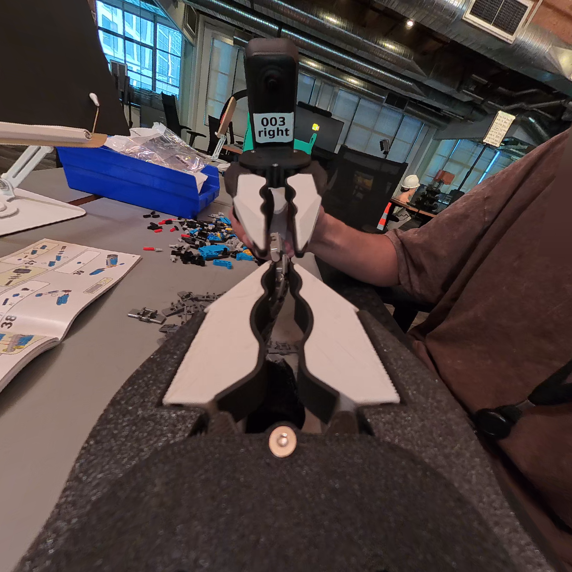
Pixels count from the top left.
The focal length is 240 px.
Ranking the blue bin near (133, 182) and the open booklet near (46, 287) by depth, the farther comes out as the blue bin.
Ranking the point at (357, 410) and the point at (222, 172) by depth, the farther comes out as the point at (222, 172).
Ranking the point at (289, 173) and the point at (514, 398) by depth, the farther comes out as the point at (514, 398).
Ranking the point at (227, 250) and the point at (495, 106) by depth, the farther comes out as the point at (495, 106).
